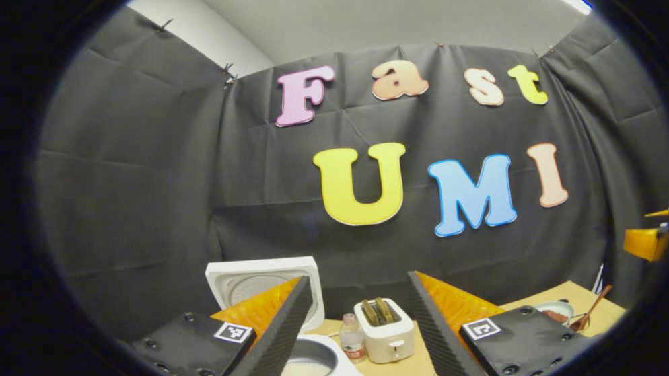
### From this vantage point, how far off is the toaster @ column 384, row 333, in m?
Approx. 0.425 metres.

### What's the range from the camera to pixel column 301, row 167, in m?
Approx. 0.891 metres.

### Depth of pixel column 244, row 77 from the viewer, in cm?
Approx. 107.2 centimetres.

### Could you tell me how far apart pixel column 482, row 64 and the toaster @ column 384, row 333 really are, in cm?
Approx. 132.5 centimetres.

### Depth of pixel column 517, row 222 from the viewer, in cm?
Approx. 62.6 centimetres.

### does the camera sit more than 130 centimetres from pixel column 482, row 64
Nope.

